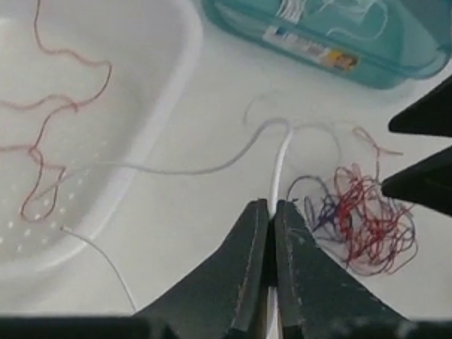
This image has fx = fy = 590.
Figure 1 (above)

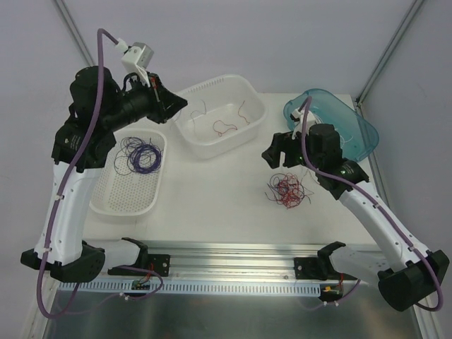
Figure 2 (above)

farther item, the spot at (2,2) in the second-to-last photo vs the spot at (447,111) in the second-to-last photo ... The spot at (2,2) in the second-to-last photo.
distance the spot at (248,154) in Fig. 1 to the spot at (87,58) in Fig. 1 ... 22.0 cm.
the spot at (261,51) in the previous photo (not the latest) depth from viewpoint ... 77.9 cm.
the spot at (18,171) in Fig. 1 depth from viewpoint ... 62.2 cm.
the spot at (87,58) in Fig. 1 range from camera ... 69.8 cm.
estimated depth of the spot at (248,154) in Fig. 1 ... 70.5 cm.
